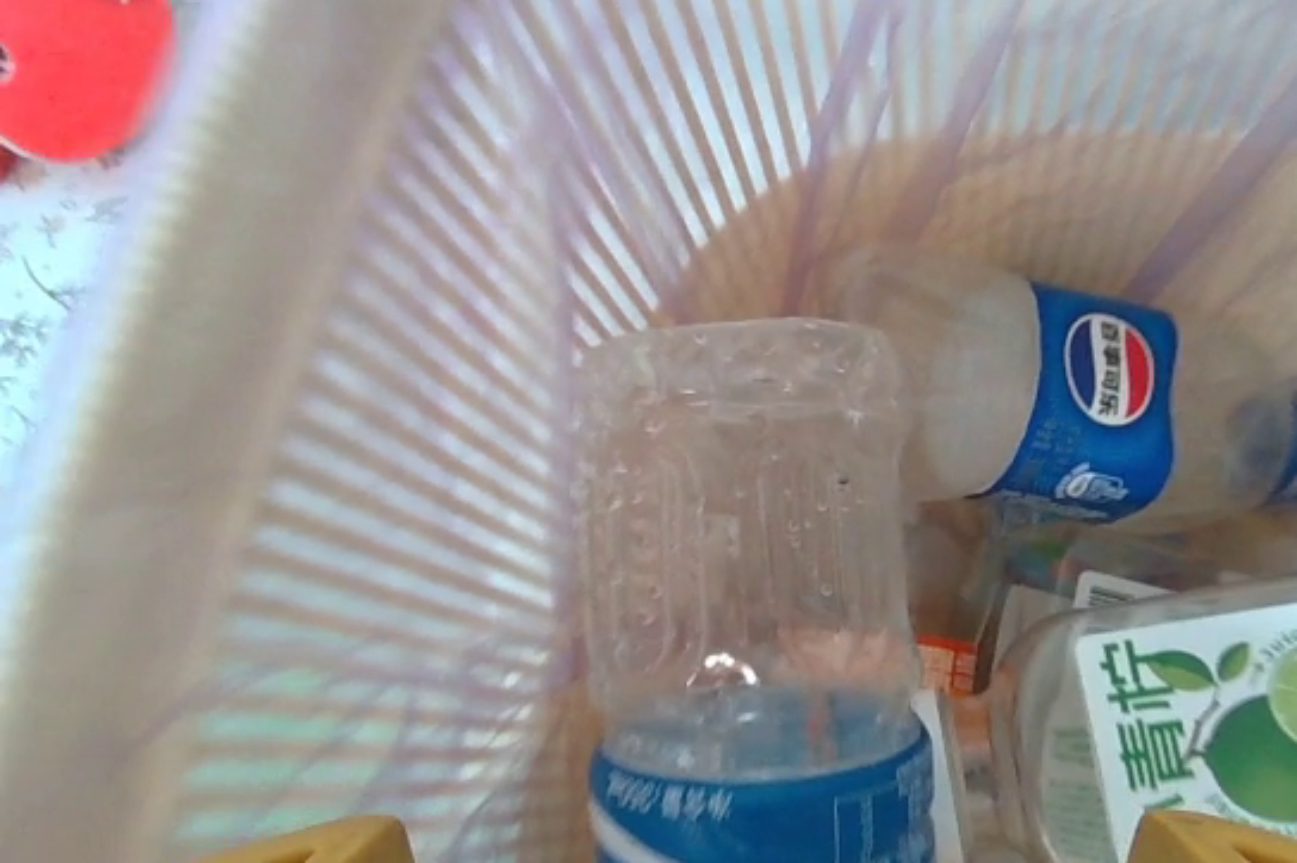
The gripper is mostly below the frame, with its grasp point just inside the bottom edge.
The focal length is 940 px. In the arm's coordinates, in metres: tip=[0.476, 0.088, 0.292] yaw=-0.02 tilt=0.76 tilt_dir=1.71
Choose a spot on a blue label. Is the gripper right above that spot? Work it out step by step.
Blue label: pixel (764, 828)
Going straight down, the gripper lands at: (827, 836)
Offset right in the picture ≈ -0.010 m
Offset up in the picture ≈ 0.001 m
Picture right, in the arm's axes = (cos(yaw), sin(yaw)) = (cos(-0.02), sin(-0.02)) = (1.000, -0.020)
Picture up, in the arm's axes = (-sin(yaw), cos(yaw)) = (0.020, 1.000)
Move = offset right * picture right + offset up * picture up = -0.010 * (1.000, -0.020) + 0.001 * (0.020, 1.000) = (-0.010, 0.001) m
Target = tip + move = (0.476, 0.088) + (-0.010, 0.001) = (0.466, 0.089) m
Length of the move = sqrt((-0.010)^2 + 0.001^2) = 0.010 m
Lined up (within 0.02 m)? 0.010 < 0.02, so yes
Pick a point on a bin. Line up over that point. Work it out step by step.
Bin: pixel (311, 497)
Going straight down, the gripper lands at: (827, 836)
Offset right in the picture ≈ -0.053 m
Offset up in the picture ≈ 0.039 m
Picture right, in the arm's axes = (cos(yaw), sin(yaw)) = (cos(-0.02), sin(-0.02)) = (1.000, -0.020)
Picture up, in the arm's axes = (-sin(yaw), cos(yaw)) = (0.020, 1.000)
Move = offset right * picture right + offset up * picture up = -0.053 * (1.000, -0.020) + 0.039 * (0.020, 1.000) = (-0.052, 0.040) m
Target = tip + move = (0.476, 0.088) + (-0.052, 0.040) = (0.424, 0.128) m
Length of the move = sqrt((-0.052)^2 + 0.040^2) = 0.066 m
Lined up before the move (within 0.02 m)? 0.066 >= 0.02, so no
